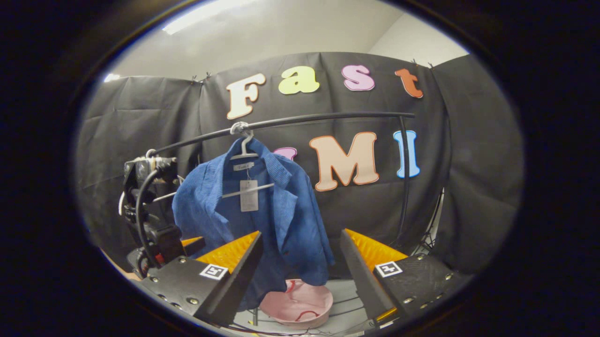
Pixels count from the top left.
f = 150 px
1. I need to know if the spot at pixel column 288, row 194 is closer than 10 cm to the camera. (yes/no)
No
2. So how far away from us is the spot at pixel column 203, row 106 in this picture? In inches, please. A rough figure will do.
32 in
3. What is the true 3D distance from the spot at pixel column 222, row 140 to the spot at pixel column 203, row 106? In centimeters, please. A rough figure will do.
38 cm
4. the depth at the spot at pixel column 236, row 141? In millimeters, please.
319 mm
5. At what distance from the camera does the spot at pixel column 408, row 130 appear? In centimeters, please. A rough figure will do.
68 cm
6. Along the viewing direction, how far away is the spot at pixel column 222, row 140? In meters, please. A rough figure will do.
0.80 m
